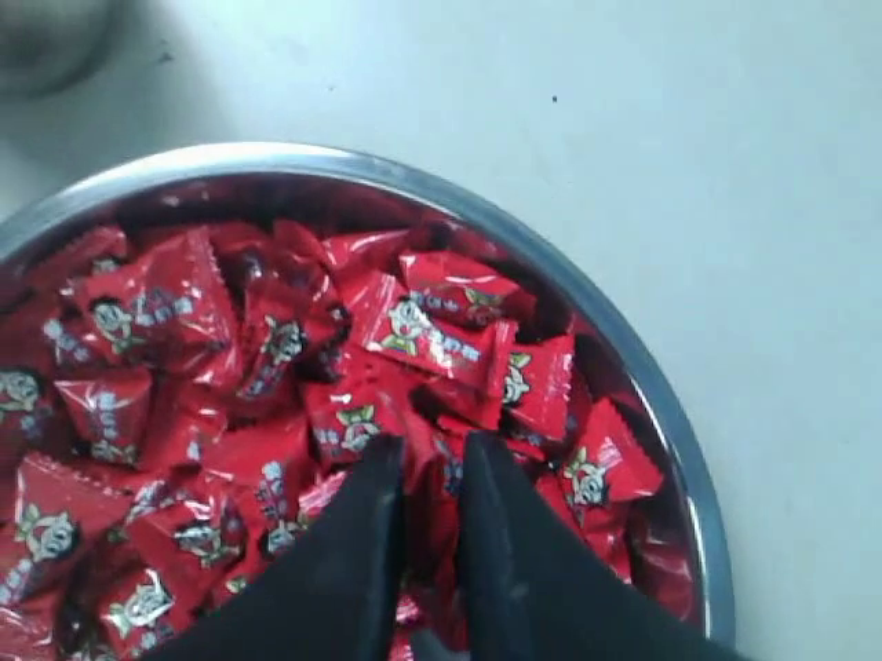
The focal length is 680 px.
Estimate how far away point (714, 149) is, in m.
0.21
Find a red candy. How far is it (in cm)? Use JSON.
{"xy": [108, 405], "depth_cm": 18.8}
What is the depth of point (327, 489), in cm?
18.8
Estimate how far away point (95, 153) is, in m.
0.21
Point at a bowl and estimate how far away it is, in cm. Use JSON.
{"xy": [243, 179], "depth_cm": 18.1}
